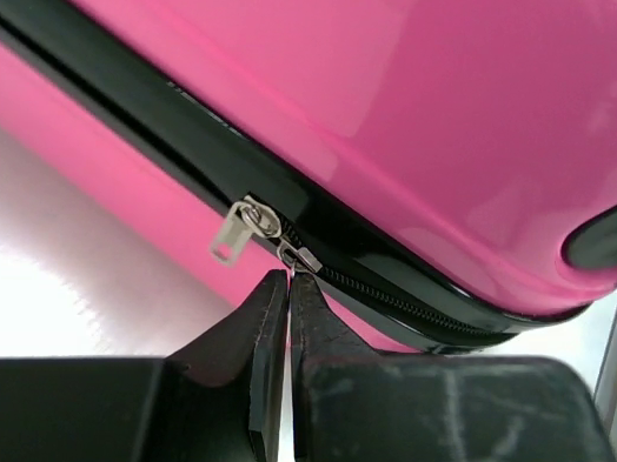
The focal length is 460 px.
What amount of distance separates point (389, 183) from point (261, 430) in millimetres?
71

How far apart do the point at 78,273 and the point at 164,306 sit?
0.147 ft

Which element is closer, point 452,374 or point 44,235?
point 452,374

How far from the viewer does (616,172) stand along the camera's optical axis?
96mm

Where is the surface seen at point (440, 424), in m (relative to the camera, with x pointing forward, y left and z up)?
(0.030, -0.009, -0.013)

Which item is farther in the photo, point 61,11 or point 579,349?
point 579,349

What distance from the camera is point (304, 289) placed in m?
0.121

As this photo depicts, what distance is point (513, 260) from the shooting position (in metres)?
0.123

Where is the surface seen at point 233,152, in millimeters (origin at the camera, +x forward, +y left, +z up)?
(136, 23, 24)

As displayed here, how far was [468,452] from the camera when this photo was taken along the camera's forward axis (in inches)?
1.12

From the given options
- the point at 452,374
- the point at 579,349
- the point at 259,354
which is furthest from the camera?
the point at 579,349

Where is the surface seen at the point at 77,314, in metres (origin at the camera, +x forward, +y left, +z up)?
(0.214, 0.111, -0.040)

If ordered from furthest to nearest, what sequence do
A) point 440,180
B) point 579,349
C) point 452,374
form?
point 579,349 → point 440,180 → point 452,374

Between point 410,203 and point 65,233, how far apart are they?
0.187m

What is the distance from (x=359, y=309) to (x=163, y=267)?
0.132 metres

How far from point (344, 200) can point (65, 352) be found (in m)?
0.155

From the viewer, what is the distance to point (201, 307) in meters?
0.240

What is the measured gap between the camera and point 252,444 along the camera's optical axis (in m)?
0.070

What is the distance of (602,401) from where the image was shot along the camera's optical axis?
327 mm

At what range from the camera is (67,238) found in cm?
23.0

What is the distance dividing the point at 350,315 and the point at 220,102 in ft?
0.274

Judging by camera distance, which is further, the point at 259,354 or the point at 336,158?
the point at 336,158

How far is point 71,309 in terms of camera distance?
0.214 m
